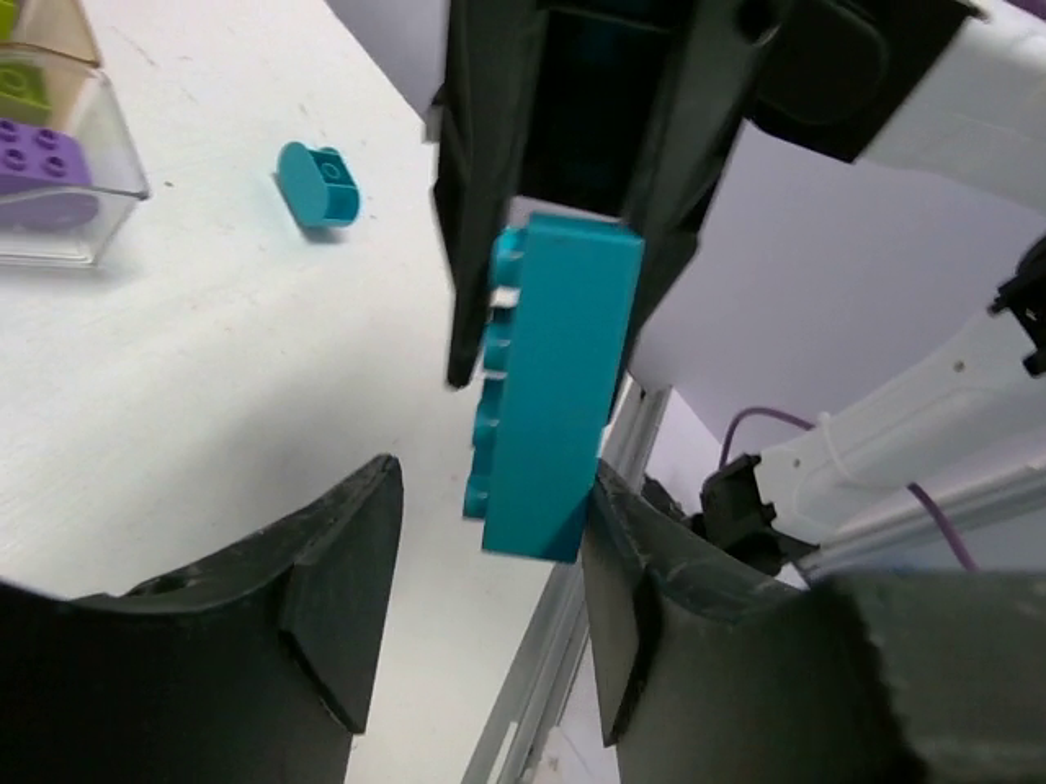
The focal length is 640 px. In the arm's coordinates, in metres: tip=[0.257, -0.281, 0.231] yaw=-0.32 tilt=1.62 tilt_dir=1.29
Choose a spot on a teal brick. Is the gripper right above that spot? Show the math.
Teal brick: pixel (556, 374)
Going straight down, the gripper lands at: (143, 696)
Gap right in the image ≈ -0.018 m, after correcting for the viewing angle (in raw pixels, the point is right of the landing spot)
Gap up in the image ≈ -0.009 m, after correcting for the viewing angle (in raw pixels, the point is above the landing spot)
Image right, in the arm's axes = (cos(yaw), sin(yaw)) = (cos(-0.32), sin(-0.32)) = (0.949, -0.315)
Image up, in the arm's axes = (-sin(yaw), cos(yaw)) = (0.315, 0.949)
Move = gap right · image right + gap up · image up = -0.018 · (0.949, -0.315) + (-0.009) · (0.315, 0.949) = (-0.020, -0.003) m
Goal = tip + move = (0.257, -0.281) + (-0.020, -0.003) = (0.237, -0.284) m
Distance to move = √((-0.020)² + (-0.003)²) = 0.02022 m
Lined up (within 0.02 m)? 0.02022 ≥ 0.02, so no
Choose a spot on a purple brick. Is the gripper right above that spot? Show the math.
Purple brick: pixel (41, 162)
Going straight down, the gripper lands at: (143, 696)
Gap right in the image ≈ -0.145 m
Gap up in the image ≈ 0.196 m
Image right, in the arm's axes = (cos(yaw), sin(yaw)) = (cos(-0.32), sin(-0.32)) = (0.949, -0.315)
Image up, in the arm's axes = (-sin(yaw), cos(yaw)) = (0.315, 0.949)
Move = gap right · image right + gap up · image up = -0.145 · (0.949, -0.315) + 0.196 · (0.315, 0.949) = (-0.076, 0.232) m
Goal = tip + move = (0.257, -0.281) + (-0.076, 0.232) = (0.181, -0.049) m
Distance to move = √((-0.076)² + 0.232²) = 0.244 m
Lined up (within 0.02 m)? 0.244 ≥ 0.02, so no
